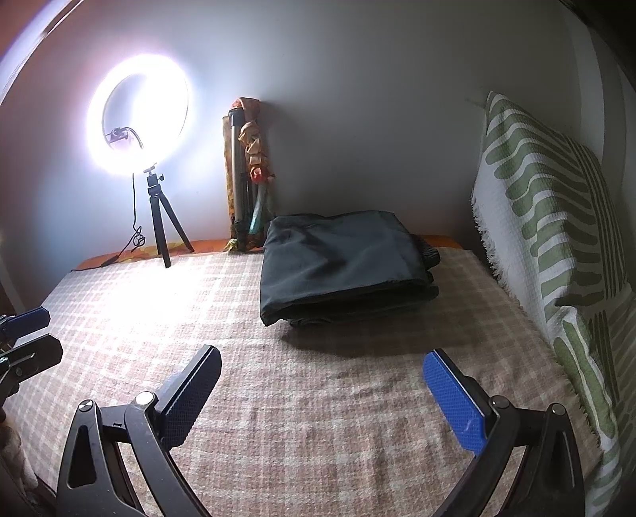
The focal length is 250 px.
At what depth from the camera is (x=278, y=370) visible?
270 mm

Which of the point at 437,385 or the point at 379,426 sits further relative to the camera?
the point at 379,426

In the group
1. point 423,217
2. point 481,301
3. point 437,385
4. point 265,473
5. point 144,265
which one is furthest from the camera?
point 423,217

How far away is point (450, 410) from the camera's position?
0.246 ft

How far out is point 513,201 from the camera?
0.37 meters

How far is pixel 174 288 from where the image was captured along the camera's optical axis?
1.311ft

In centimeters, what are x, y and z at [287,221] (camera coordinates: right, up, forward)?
(-5.6, 9.6, 42.9)

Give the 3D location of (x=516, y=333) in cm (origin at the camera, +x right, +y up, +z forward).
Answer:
(33.4, -9.9, 30.3)

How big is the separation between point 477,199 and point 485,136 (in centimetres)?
16.4

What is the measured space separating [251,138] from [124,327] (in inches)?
15.92

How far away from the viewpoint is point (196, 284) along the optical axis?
0.41m

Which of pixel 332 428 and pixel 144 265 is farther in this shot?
pixel 144 265

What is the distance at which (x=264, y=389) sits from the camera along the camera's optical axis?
9.72 inches

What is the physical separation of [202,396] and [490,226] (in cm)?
57.4

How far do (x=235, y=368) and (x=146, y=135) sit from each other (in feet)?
1.66

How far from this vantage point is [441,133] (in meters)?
0.46

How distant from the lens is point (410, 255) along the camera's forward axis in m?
0.32
